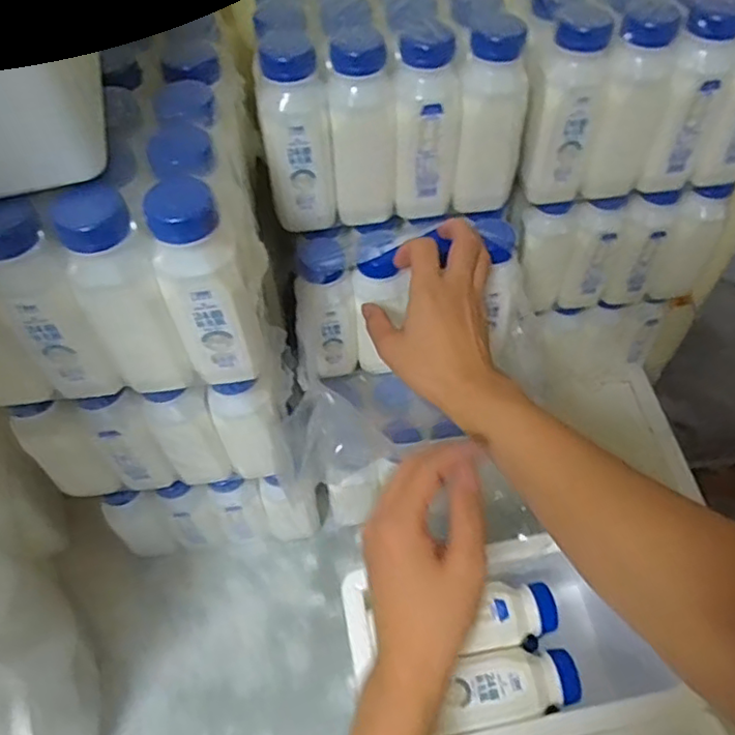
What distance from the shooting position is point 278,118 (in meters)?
0.459

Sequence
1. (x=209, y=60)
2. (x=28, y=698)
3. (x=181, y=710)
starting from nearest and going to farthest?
(x=209, y=60) < (x=28, y=698) < (x=181, y=710)

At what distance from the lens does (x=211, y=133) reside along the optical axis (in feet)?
1.291

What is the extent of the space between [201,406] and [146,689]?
32.1 centimetres

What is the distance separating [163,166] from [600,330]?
1.811 feet

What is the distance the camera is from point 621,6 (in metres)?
0.460

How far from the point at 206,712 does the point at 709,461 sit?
132.3 cm

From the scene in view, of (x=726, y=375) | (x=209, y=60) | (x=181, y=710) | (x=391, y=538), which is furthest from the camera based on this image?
(x=726, y=375)

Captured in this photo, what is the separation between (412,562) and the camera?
35.7cm

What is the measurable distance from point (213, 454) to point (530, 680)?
1.001 ft

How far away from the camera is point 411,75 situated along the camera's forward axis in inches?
18.03

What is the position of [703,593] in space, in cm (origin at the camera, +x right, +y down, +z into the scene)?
(17.1, 11.5, 32.1)

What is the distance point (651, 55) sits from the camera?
1.539 ft

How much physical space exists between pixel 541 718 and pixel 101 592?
45.8 centimetres

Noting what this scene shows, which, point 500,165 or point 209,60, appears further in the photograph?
point 500,165

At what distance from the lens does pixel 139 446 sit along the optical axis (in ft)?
1.661

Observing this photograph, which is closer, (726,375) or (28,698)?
(28,698)

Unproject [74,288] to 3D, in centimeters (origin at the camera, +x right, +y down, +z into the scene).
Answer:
(-17.1, -4.6, 36.8)

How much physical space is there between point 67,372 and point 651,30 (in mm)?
468

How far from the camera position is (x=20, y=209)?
0.342 m

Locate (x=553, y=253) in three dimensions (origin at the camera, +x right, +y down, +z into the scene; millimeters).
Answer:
(180, -111, 613)

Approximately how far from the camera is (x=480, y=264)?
0.499 meters

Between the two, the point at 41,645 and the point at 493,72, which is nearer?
the point at 493,72
